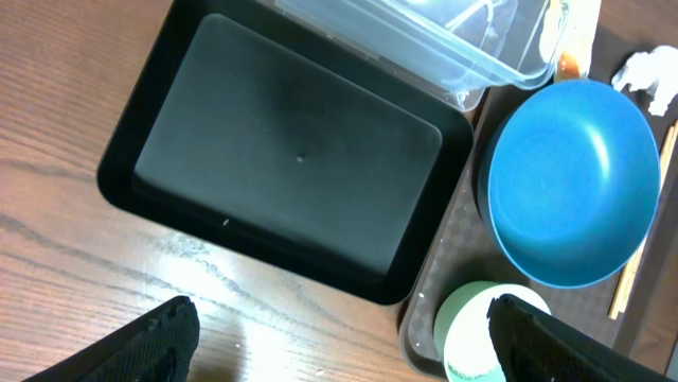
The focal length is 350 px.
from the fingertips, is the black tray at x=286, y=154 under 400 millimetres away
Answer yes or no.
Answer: Yes
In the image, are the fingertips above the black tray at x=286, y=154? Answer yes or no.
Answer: No
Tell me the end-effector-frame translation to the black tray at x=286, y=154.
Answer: Left: 50 millimetres, down: 36 millimetres and forward: 228 millimetres
